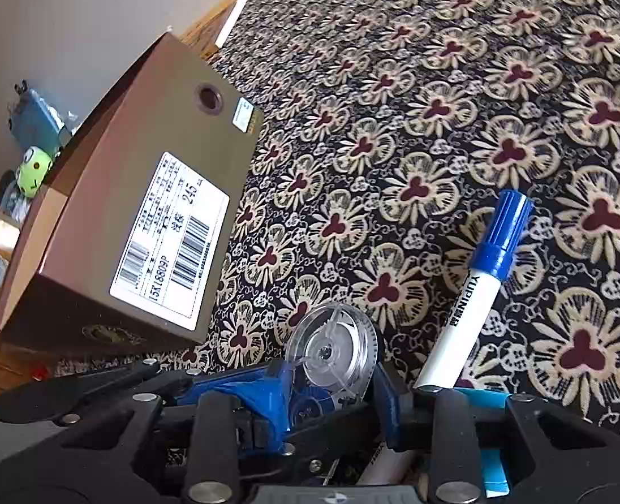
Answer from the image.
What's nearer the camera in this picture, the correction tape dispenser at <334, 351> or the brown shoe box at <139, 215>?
correction tape dispenser

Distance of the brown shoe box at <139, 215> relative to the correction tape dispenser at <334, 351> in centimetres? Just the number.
14.7

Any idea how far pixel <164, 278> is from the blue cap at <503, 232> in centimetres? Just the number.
18.1

